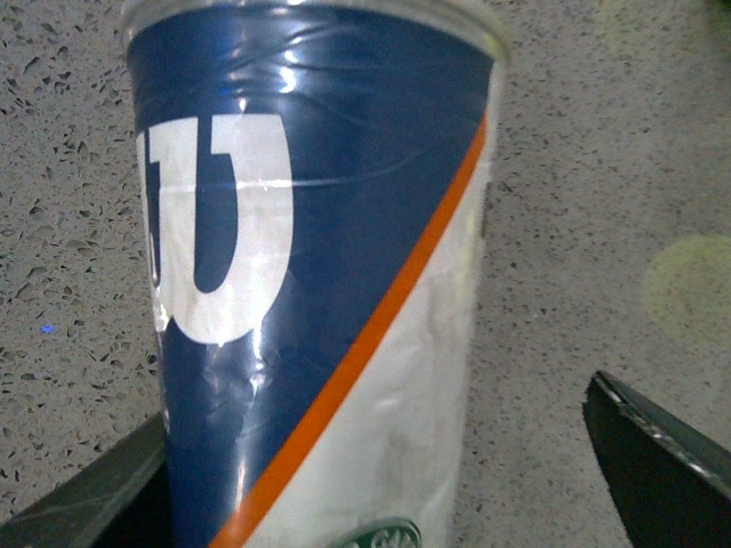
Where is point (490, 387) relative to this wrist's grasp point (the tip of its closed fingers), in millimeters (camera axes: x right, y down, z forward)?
(41, 20, 80)

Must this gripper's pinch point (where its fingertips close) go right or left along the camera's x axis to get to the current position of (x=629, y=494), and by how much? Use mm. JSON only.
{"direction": "right", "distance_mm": 42}

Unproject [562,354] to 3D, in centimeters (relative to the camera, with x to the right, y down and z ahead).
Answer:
(8.4, 3.2, 19.4)

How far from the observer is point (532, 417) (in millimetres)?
190

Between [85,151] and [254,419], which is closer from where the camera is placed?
[254,419]

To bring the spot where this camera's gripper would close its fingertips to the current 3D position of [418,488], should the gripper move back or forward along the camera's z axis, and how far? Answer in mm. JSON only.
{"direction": "back", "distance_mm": 30}

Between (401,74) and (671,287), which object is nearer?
(401,74)

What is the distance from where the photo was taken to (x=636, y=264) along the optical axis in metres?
0.208

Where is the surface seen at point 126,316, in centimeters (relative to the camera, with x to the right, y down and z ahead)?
(-6.5, 1.0, 12.3)

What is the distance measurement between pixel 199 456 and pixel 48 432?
8.2 cm

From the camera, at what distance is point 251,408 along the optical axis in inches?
2.43

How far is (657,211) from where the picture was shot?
20.9 centimetres

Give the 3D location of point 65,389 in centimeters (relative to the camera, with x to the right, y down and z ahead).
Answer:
(-7.9, 2.9, 11.9)

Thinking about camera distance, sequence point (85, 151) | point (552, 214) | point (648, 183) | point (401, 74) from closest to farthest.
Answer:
point (401, 74) → point (85, 151) → point (552, 214) → point (648, 183)

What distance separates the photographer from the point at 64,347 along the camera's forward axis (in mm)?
118

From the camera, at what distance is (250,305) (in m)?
0.062

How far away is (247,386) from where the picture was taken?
0.202 feet

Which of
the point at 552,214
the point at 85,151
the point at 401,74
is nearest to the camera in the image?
the point at 401,74

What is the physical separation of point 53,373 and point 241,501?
3.37 inches

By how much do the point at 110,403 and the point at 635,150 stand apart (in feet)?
0.720

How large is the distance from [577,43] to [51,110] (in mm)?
179

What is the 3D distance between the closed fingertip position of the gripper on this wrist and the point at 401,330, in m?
0.038

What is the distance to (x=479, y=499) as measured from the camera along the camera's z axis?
18.2 centimetres

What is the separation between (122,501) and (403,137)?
64 mm

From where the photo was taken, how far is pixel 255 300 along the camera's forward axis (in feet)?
0.202

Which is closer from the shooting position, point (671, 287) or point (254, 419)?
point (254, 419)

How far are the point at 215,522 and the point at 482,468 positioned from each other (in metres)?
0.143
